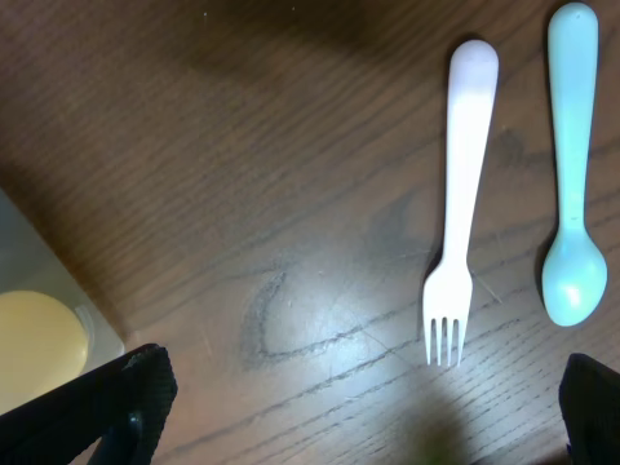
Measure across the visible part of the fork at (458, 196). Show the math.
Physical size ~ 16.5 cm
Endpoints: (438, 363), (478, 40)
Apparent size = sqrt((478 - 438)**2 + (363 - 40)**2) = 325 px
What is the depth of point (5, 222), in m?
0.209
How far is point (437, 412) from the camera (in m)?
0.243
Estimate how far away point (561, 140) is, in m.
0.198
